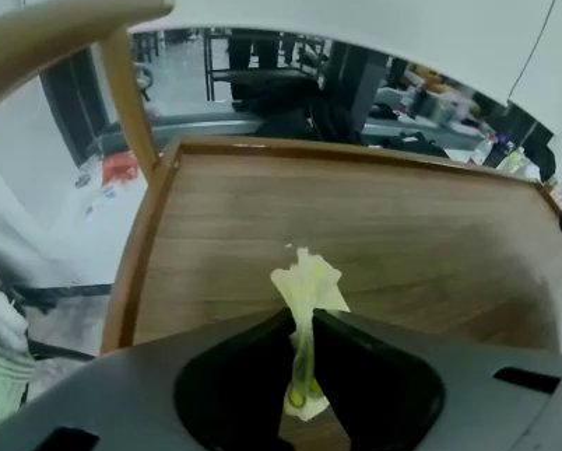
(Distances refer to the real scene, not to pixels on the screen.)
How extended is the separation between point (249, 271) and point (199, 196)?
71 millimetres

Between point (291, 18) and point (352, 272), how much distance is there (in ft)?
1.654

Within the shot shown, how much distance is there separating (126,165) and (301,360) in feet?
2.312

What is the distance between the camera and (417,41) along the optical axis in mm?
385

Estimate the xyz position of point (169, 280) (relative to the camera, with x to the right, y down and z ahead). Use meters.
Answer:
(-0.069, 0.035, 0.123)

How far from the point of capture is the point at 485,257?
15.8 cm

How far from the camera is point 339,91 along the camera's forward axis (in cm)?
64.4

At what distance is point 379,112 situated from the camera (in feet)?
2.915

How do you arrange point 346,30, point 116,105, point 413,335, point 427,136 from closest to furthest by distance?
point 413,335, point 116,105, point 346,30, point 427,136

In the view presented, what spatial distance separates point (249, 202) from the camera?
162 mm

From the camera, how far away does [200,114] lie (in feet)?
2.308

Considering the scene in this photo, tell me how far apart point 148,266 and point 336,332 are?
0.117 m

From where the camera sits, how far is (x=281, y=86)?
27.31 inches

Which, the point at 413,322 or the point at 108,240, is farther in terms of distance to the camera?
the point at 108,240

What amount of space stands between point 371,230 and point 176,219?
0.149 metres

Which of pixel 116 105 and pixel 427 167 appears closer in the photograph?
pixel 116 105

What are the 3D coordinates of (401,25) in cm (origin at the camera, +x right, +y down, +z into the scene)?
(30.0, -50.6, 35.2)

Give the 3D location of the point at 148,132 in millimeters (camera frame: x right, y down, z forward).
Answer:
(-101, -68, 138)

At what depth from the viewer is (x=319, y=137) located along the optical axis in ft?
1.850

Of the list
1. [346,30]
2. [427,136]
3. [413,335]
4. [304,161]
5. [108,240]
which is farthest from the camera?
[427,136]

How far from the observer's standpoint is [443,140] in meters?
0.888

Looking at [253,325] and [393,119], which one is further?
[393,119]

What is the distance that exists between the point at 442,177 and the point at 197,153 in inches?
10.93
